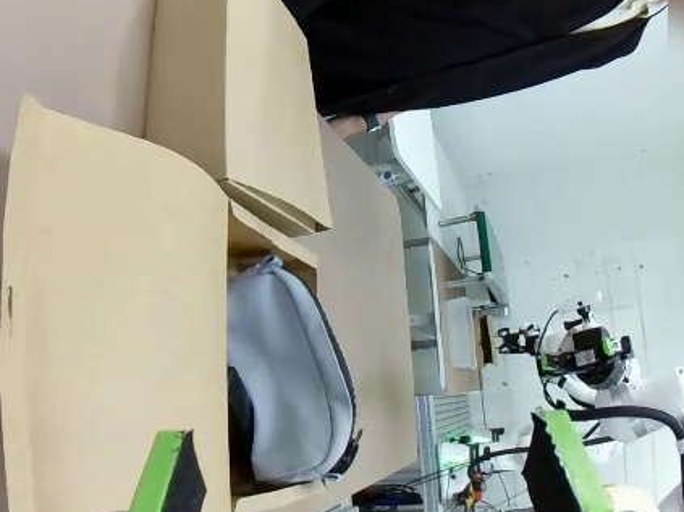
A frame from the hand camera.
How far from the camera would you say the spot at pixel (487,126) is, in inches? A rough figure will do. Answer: 126 in from the camera.
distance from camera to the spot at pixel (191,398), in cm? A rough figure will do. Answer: The depth is 36 cm.
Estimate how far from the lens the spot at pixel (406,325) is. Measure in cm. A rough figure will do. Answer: 125 cm, roughly.
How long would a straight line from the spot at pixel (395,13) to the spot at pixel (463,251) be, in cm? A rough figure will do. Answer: Roughly 203 cm.
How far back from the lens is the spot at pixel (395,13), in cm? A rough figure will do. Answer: The spot at pixel (395,13) sits about 79 cm away.
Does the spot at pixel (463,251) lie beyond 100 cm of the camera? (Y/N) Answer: Y
